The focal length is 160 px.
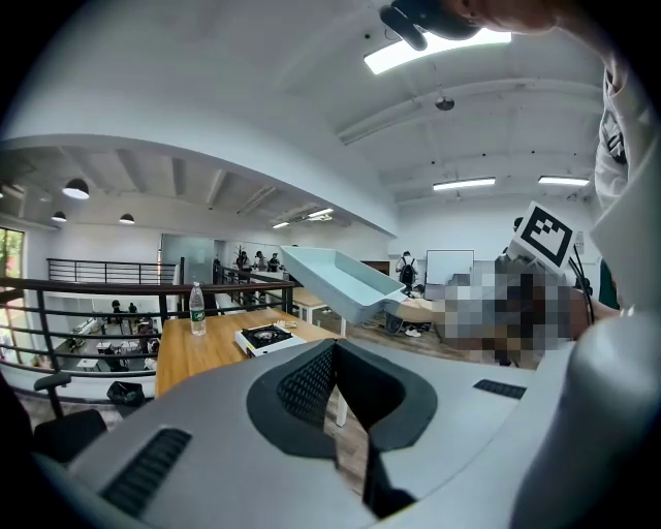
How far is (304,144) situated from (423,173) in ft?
9.092

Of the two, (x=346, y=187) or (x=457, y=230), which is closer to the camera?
(x=346, y=187)

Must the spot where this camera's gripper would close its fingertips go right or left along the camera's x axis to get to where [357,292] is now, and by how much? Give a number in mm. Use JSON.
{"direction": "right", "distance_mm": 41}

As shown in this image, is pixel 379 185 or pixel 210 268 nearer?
pixel 379 185

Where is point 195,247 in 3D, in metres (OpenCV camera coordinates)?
(-5.525, -0.639, 5.183)

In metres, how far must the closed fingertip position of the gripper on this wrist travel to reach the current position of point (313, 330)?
1.047

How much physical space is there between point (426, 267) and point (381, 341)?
8.394 ft

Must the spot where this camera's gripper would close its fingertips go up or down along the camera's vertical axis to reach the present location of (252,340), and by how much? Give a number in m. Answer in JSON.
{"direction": "down", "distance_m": 0.329}

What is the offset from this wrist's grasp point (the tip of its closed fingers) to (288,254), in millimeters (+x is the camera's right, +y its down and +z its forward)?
(-81, -68, 152)

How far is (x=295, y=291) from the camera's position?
8.308 feet

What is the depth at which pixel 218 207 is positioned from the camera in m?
5.360

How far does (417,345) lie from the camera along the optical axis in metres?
2.130

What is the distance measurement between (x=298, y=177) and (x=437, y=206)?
3902 mm

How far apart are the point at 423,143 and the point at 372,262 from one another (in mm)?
3644

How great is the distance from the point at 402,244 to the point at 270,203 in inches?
189.13

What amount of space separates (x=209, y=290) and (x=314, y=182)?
1771 millimetres

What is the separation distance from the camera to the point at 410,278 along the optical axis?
3296 mm

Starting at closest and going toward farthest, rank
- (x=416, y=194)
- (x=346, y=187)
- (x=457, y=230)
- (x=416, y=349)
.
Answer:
(x=416, y=349) → (x=346, y=187) → (x=457, y=230) → (x=416, y=194)

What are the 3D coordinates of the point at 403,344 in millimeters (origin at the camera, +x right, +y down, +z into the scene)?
(1140, 1294, 2185)

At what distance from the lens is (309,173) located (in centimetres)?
190.2

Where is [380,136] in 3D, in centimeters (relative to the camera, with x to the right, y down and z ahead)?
(86.9, -223.1, 224.8)

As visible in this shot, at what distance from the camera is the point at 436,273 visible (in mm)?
3615

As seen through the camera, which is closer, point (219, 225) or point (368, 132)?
point (368, 132)

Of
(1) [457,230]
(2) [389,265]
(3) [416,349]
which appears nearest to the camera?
(3) [416,349]

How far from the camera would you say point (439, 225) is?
367.7 cm

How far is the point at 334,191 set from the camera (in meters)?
2.260

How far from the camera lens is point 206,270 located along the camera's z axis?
18.137ft
